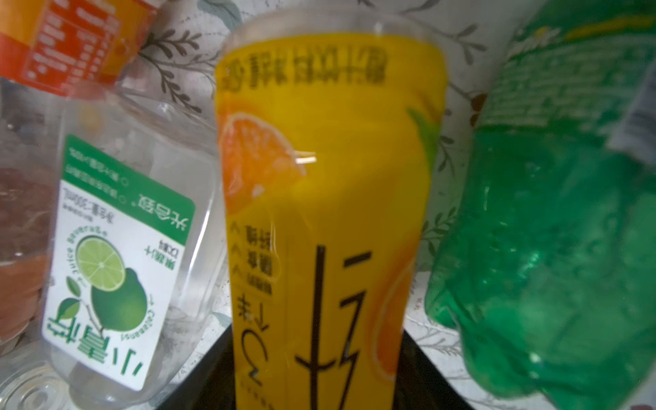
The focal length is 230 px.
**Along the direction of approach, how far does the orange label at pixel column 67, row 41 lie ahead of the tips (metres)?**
0.024 m

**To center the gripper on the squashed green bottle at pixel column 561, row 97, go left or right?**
Right

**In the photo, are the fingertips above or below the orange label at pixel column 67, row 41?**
Below

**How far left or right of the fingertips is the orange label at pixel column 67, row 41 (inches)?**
Left 3.0 in

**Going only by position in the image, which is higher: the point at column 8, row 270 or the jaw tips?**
The point at column 8, row 270

